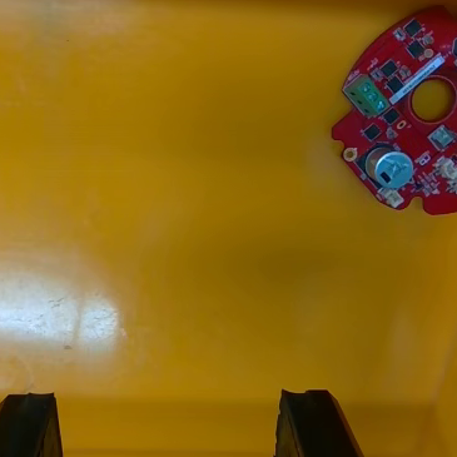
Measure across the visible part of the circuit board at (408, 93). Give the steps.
Real size ≈ 8.3 cm
Edge pixels: (408, 18), (408, 204)
Apparent size = 204 − 18 = 186 px
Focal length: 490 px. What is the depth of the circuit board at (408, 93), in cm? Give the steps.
Depth = focal length × real size / apparent size = 490 × 8.3 / 186 = 21.9 cm
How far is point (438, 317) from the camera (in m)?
0.267
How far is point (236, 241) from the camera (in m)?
0.245
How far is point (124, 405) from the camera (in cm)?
28.0
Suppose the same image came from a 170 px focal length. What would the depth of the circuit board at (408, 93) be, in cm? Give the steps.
Depth = focal length × real size / apparent size = 170 × 8.3 / 186 = 7.6 cm
